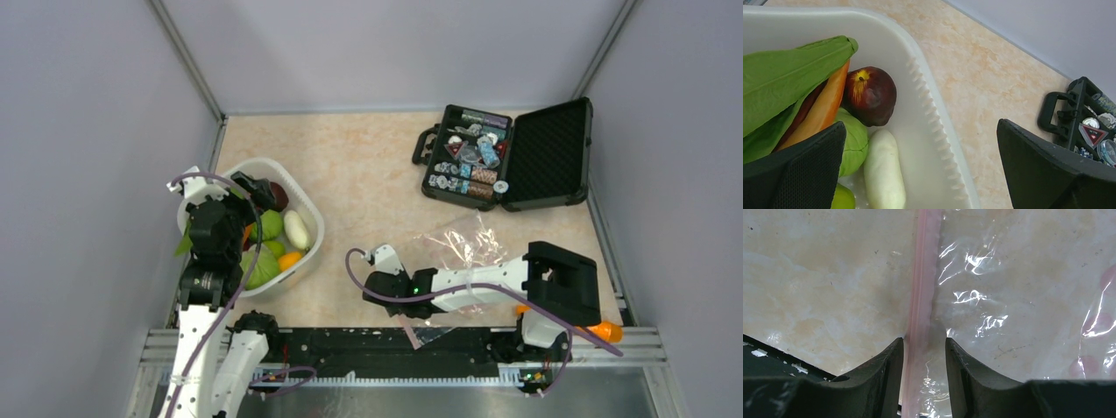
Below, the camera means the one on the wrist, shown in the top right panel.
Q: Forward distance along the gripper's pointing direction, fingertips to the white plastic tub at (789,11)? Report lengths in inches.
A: 6.7 inches
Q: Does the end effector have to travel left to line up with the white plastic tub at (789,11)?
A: Yes
